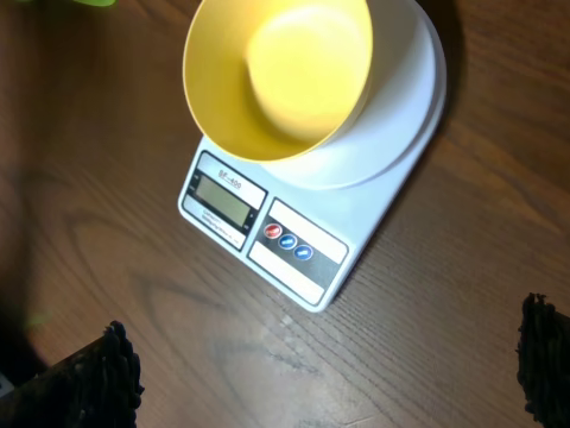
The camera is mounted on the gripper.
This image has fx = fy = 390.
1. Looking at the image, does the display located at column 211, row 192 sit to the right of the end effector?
No.
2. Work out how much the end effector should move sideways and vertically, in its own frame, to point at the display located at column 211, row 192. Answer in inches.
You'd move 3.3 inches to the left and 1.6 inches down.
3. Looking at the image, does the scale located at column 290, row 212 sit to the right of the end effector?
No.
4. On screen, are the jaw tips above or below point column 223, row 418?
In the photo, the jaw tips are above point column 223, row 418.
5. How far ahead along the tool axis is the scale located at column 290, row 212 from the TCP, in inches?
Roughly 7.2 inches ahead of the tips.
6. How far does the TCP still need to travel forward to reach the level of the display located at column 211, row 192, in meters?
The display located at column 211, row 192 is 0.212 meters ahead.
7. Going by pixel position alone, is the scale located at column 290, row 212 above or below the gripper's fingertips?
The scale located at column 290, row 212 appears above the gripper's fingertips in the image.
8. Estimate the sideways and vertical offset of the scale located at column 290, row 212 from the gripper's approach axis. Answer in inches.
In the gripper's own frame, pointing the fingers straight at the scale located at column 290, row 212 calls for a shift of 0.7 inches to the left and 1.8 inches down.
